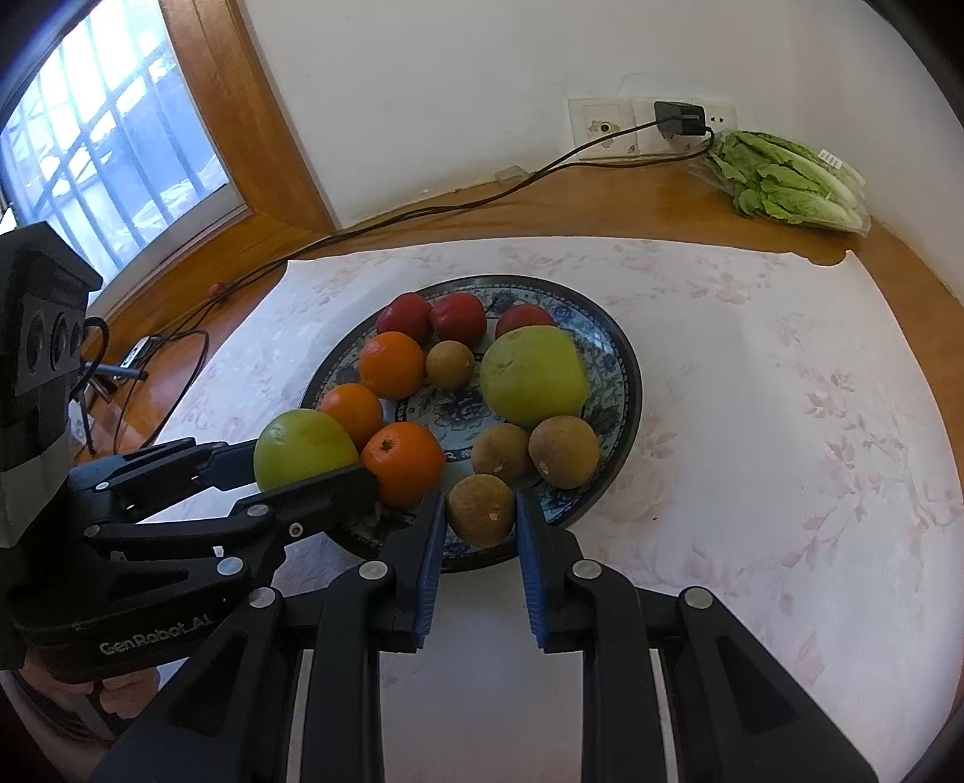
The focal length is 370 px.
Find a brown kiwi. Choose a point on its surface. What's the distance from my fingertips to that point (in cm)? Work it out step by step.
Where the fingertips would meet: at (483, 507), depth ≈ 12.9 cm
Brown kiwi: at (480, 501), depth ≈ 11.2 cm
Forward = object depth - fingertip depth = 11.2 - 12.9 = -1.7 cm
Right of the fingertips ≈ -0.1 cm
Down from the fingertips ≈ -0.7 cm
Distance = sqrt(forward^2 + right^2 + down^2) = sqrt((-1.7)^2 + (-0.1)^2 + (-0.7)^2) = 1.8 cm
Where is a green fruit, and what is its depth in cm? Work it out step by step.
Position in the image: (534, 376)
Edges: (481, 390), (581, 362)
Span in the image = sqrt((581 - 481)^2 + (390 - 362)^2) = 104 px
True span ≈ 4.2 cm
Distance = focal length * true span / span in the image = 370 * 4.2 / 104 = 14.9 cm
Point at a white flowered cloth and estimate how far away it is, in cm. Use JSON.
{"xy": [788, 477], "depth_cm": 12.1}
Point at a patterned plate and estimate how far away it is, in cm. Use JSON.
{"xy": [460, 414], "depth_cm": 18.3}
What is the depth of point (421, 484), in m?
0.142
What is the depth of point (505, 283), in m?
0.221
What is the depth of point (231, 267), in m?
0.420
